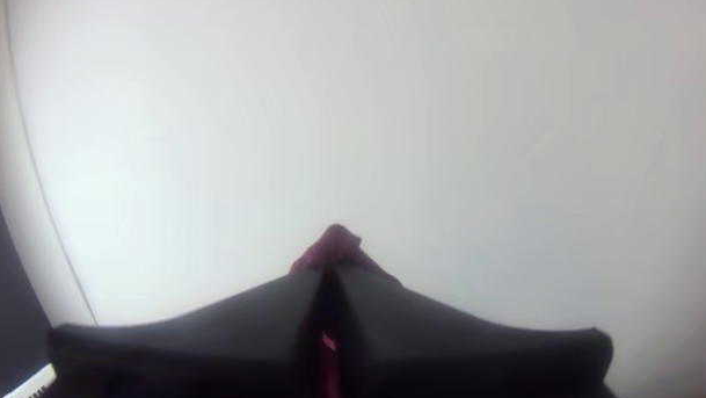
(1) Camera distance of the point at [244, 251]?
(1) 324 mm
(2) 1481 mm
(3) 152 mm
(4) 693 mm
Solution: 4
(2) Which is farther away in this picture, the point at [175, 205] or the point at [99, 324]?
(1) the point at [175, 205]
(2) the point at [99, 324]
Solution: 2
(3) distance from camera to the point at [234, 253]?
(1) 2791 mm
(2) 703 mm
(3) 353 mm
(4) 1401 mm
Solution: 2
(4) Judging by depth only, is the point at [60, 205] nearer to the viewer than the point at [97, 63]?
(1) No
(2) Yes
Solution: 1
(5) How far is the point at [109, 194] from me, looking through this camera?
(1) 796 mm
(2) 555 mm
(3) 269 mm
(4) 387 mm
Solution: 1
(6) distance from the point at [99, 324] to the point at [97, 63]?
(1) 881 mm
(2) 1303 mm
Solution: 1
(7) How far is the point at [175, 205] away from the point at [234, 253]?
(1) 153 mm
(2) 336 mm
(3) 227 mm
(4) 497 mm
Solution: 1
